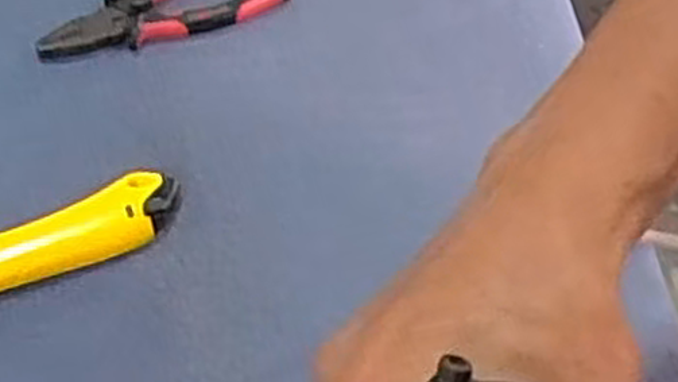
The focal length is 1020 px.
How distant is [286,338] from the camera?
1.728 ft

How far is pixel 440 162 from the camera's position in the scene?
60.5 cm

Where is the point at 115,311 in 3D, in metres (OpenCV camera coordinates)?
(-0.114, 0.061, 0.518)

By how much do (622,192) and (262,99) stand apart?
33.8 cm

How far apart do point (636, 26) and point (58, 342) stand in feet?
1.053

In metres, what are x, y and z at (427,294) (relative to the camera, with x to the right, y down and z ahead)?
(0.024, 0.028, 0.285)

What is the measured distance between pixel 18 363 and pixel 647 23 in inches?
13.17

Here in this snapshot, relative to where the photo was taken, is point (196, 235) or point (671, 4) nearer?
point (671, 4)

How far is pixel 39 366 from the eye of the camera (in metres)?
0.496

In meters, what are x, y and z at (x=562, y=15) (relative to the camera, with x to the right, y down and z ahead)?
(0.144, -0.113, 0.671)

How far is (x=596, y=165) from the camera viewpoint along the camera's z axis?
0.966ft

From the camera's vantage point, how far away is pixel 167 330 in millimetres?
519

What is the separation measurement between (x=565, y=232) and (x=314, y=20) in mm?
380

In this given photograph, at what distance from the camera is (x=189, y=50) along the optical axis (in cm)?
60.8

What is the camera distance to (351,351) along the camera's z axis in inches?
11.32

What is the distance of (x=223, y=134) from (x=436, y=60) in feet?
0.491

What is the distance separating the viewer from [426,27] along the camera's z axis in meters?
0.659

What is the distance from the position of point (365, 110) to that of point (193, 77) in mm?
105

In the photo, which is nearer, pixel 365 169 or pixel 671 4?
pixel 671 4

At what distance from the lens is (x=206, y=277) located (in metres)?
0.539
